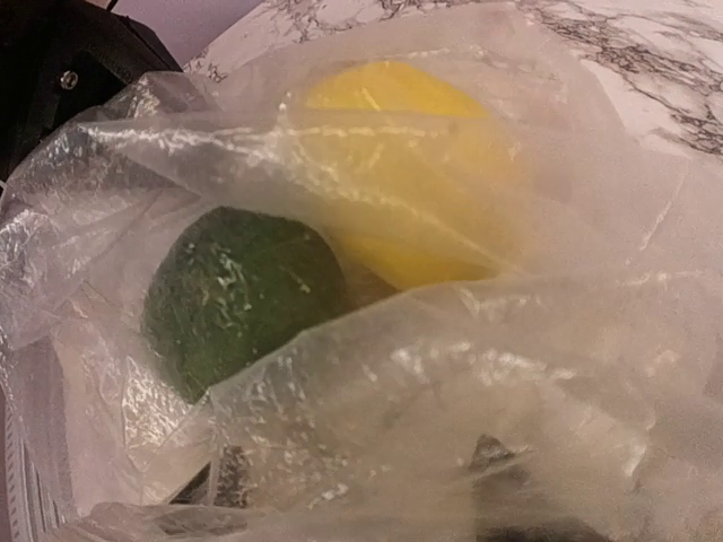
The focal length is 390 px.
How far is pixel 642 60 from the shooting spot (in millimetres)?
134

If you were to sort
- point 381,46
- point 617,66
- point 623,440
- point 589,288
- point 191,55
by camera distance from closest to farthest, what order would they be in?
point 623,440 → point 589,288 → point 617,66 → point 381,46 → point 191,55

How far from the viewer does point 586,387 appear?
0.09 m

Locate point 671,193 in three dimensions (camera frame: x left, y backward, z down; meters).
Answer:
(-0.115, -0.106, -0.027)

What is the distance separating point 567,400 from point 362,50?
0.775 ft

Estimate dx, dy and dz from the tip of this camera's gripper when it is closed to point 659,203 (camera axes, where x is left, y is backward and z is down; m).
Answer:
(-0.108, -0.014, -0.075)

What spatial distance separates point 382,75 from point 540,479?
132 millimetres

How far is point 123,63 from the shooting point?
91 millimetres

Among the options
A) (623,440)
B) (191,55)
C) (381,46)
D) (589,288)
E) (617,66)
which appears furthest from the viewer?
(191,55)

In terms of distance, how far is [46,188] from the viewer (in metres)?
0.10

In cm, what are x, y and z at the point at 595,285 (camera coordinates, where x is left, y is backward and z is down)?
(-7.4, -10.3, 0.5)

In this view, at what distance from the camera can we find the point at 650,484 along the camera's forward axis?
0.07 m

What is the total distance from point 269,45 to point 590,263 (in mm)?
330

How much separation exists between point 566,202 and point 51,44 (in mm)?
180

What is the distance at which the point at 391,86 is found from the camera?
0.386 ft

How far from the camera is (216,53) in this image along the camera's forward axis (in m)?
0.39

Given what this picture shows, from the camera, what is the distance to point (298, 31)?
304 millimetres

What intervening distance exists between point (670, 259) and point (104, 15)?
198mm

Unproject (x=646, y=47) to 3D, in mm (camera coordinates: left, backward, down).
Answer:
(-148, -135, -111)

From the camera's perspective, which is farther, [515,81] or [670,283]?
[515,81]

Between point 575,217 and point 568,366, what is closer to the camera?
point 568,366

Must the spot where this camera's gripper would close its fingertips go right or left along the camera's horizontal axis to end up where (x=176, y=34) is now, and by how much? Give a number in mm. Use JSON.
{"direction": "left", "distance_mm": 245}

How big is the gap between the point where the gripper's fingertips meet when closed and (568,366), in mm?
64

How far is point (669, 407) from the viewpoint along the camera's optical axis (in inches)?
3.17

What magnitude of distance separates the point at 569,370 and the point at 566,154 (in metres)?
0.09

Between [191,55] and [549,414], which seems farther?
[191,55]
